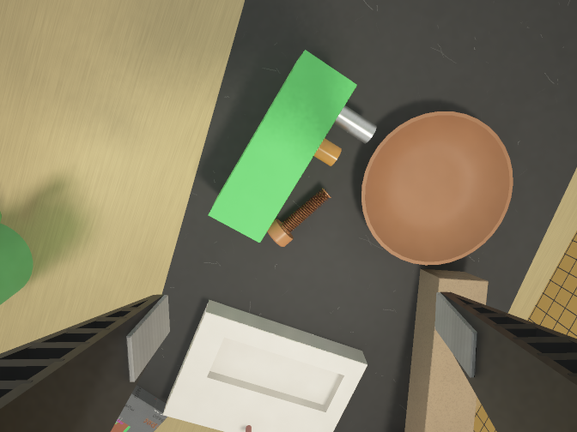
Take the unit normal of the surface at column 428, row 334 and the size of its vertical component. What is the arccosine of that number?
90°
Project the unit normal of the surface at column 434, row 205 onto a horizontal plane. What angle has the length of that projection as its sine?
0°
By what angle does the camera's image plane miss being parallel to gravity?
74°
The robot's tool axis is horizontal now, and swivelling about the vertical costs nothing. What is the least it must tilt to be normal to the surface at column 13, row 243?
0°
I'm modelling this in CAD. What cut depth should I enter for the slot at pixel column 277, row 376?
9 millimeters
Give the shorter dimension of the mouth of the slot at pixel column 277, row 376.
42 millimeters
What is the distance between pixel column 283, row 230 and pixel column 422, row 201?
126 millimeters
